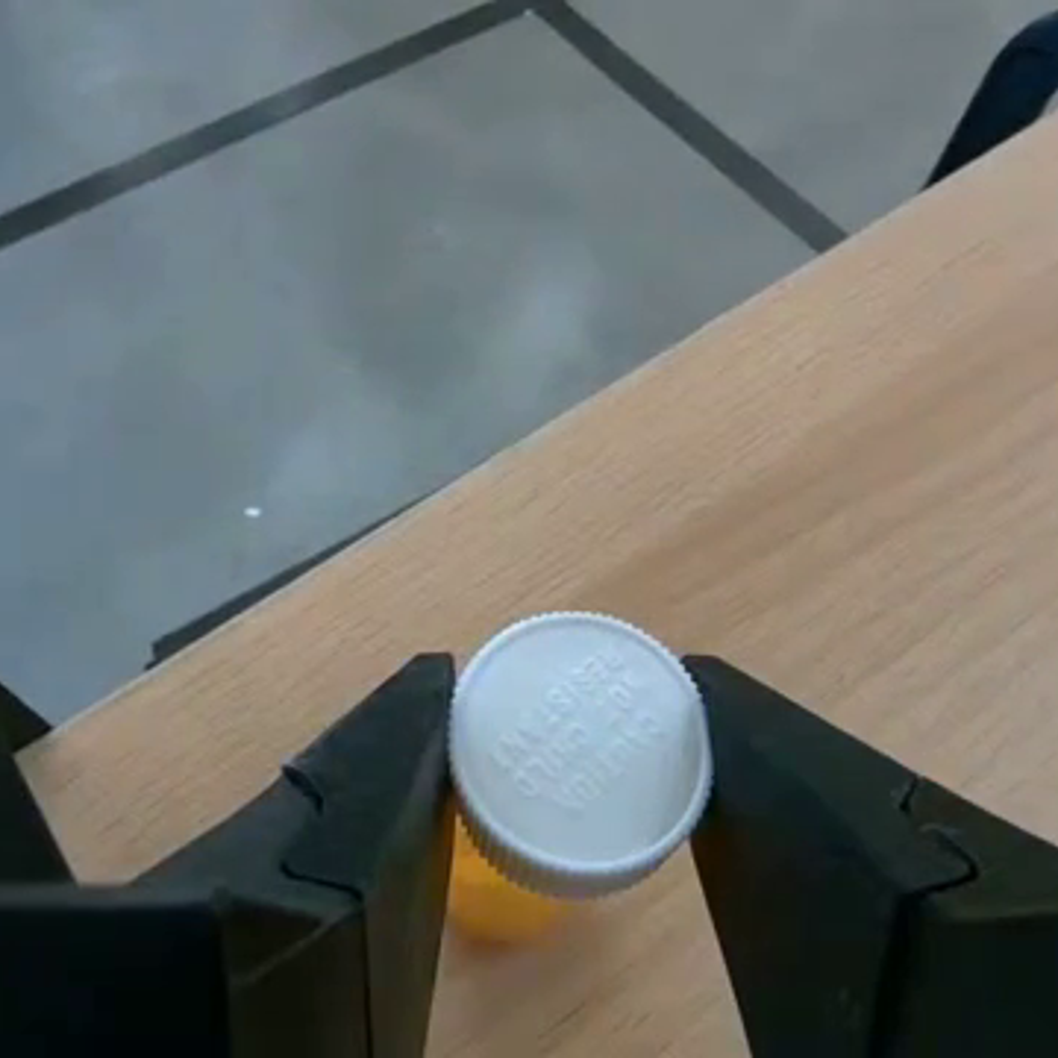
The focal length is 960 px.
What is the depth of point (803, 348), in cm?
19.5
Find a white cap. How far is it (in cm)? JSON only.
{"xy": [580, 721], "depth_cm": 9.3}
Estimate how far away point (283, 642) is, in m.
0.162
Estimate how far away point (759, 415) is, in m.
0.186
